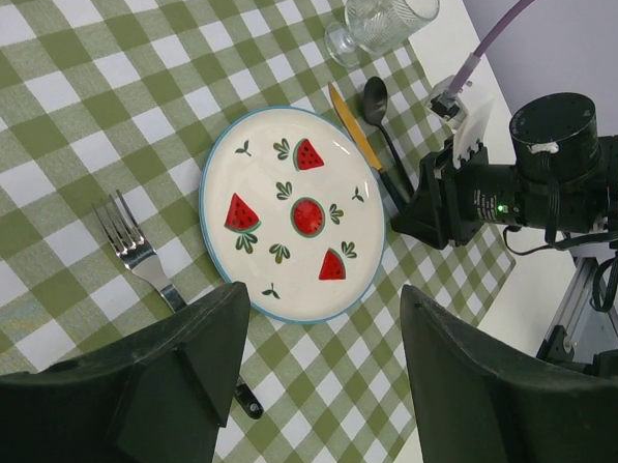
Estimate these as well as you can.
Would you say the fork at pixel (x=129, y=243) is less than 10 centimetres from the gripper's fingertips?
Nope.

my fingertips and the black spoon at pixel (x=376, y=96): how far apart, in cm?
37.8 centimetres.

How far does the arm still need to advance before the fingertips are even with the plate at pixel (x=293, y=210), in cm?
18.9 centimetres.

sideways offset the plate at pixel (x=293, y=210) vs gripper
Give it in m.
Left: 0.038 metres.

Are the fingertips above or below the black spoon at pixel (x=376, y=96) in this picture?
Below.

